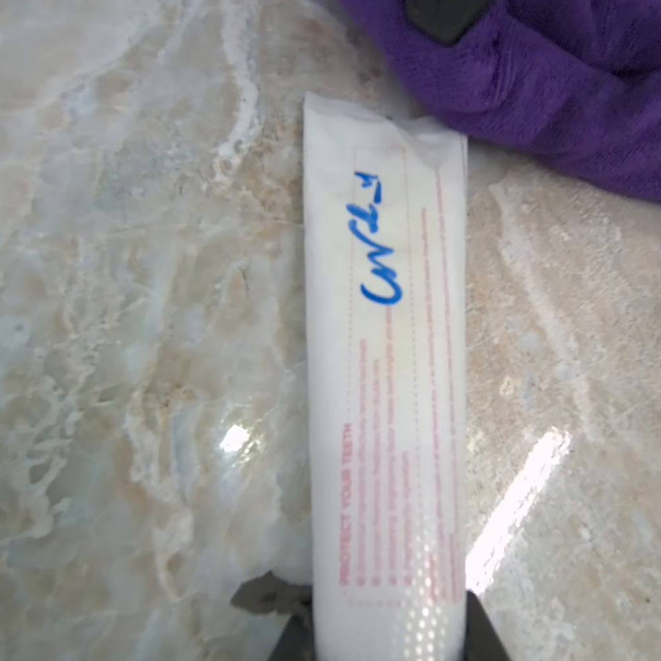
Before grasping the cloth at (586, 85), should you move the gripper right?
Yes.
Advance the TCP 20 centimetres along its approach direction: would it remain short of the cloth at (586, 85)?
No.
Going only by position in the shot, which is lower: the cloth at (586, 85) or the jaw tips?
The jaw tips.
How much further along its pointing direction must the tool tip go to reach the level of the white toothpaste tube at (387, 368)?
Roughly 2 centimetres.
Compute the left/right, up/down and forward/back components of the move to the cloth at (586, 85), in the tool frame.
6 centimetres right; 10 centimetres up; 9 centimetres forward.
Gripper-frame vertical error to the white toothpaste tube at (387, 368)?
4 centimetres up.
